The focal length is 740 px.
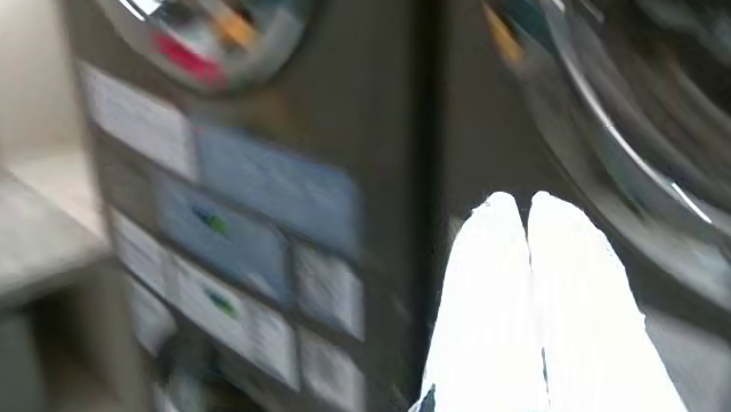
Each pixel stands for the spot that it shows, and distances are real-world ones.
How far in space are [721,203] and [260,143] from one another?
1.750 feet

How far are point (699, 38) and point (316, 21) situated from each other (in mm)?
387

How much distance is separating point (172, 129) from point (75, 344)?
0.904m

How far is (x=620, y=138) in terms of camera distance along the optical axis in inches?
20.56

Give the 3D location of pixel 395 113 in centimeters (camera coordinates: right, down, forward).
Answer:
(3.0, -9.0, 73.6)

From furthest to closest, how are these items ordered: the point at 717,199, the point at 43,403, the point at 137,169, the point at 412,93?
the point at 43,403
the point at 137,169
the point at 412,93
the point at 717,199

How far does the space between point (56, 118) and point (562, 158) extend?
4.820 ft

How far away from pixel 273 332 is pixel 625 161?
61.4 centimetres

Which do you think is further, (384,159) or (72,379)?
(72,379)

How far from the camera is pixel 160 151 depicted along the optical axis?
3.399 ft

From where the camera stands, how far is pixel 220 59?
85.4 centimetres

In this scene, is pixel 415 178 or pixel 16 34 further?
pixel 16 34

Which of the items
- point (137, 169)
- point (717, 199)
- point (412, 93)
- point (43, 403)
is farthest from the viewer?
point (43, 403)

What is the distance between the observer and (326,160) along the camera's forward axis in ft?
2.628

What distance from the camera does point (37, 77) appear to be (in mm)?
1717

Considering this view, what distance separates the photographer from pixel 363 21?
27.53 inches

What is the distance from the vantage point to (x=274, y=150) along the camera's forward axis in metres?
0.851

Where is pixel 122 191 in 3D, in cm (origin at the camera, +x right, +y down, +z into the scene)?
(-36.3, -2.0, 118.3)

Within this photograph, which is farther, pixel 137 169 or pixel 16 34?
pixel 16 34

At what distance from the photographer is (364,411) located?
0.943 metres

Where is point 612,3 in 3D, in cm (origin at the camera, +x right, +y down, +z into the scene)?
(16.6, -13.6, 48.9)

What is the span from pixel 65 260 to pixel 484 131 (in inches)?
37.82

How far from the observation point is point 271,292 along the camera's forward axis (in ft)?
3.201
